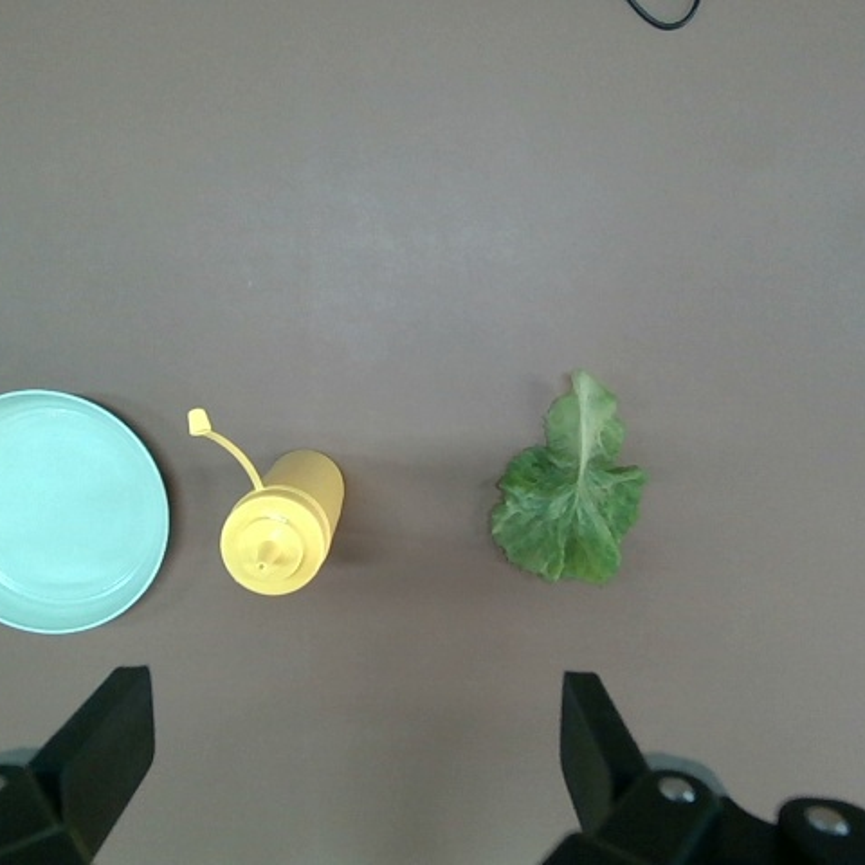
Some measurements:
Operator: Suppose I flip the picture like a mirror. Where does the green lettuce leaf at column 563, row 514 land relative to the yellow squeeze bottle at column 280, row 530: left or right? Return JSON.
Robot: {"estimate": "left"}
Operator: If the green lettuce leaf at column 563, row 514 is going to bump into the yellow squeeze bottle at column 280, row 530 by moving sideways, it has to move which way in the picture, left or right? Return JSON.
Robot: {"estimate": "left"}
